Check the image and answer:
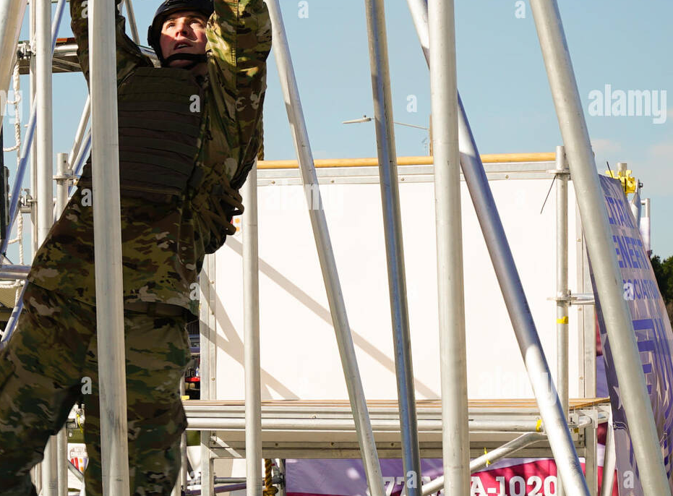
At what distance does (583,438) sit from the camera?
17.5ft

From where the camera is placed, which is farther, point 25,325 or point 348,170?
point 348,170

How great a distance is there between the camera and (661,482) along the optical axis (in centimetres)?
182

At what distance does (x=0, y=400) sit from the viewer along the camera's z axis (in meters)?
2.38

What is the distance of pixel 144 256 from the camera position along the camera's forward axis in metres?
2.36

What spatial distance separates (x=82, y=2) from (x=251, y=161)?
0.65 meters

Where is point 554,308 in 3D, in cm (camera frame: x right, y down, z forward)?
(148, 41, 654)

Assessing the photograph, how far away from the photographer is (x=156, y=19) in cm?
268

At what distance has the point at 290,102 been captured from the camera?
326 centimetres

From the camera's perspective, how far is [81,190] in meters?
2.44

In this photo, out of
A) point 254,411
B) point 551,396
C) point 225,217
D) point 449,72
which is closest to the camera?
point 449,72

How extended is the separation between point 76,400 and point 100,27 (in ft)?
3.42

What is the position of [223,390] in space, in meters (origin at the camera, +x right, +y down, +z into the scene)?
(-0.83, 1.04, 6.89)

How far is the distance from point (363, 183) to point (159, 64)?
3.97 metres

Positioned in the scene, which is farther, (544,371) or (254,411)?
(254,411)

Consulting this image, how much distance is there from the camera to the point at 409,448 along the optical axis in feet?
9.39

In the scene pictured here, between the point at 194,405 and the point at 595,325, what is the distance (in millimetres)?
2974

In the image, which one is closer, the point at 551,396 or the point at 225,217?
the point at 551,396

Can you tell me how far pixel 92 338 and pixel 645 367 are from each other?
2.30 m

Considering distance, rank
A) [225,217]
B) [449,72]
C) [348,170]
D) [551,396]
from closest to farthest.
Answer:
[449,72] → [551,396] → [225,217] → [348,170]

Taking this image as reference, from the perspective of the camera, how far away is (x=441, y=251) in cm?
184

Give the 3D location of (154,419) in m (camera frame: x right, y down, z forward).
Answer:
(-0.45, 0.43, 2.36)

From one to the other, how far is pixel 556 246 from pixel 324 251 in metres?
1.93
